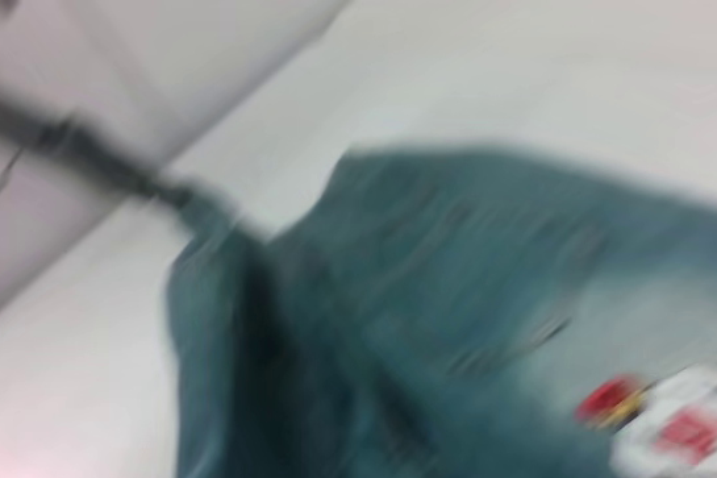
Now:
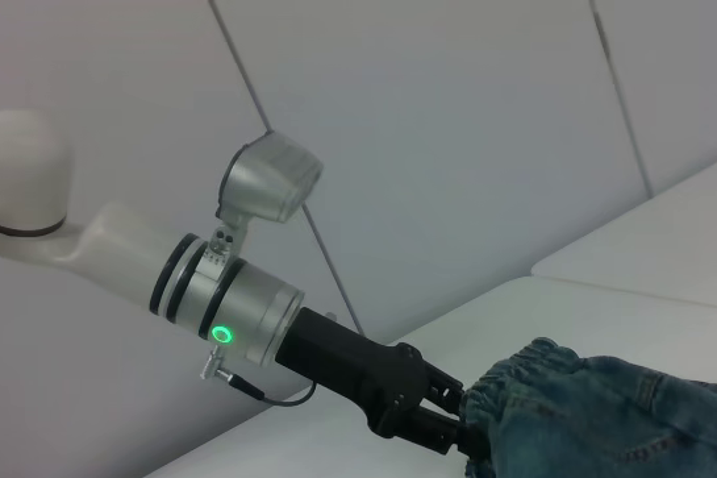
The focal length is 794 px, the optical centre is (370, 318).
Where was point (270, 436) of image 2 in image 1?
[77, 292]
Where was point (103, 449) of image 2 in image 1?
out of view
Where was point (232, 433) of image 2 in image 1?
[41, 297]
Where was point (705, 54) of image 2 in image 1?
out of view
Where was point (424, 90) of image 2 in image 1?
out of view
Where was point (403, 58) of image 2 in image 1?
out of view
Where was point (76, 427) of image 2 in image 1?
out of view
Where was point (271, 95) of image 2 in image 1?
out of view
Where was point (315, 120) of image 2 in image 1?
out of view
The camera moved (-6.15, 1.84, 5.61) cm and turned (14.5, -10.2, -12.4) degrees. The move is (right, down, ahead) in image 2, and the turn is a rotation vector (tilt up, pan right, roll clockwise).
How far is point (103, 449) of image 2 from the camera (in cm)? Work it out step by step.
Same point in image 1: out of view, so can't triangulate
Depth by eye ≈ 82.6 cm
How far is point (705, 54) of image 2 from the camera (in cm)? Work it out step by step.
Same point in image 1: out of view, so can't triangulate
Depth by eye ≈ 93.7 cm
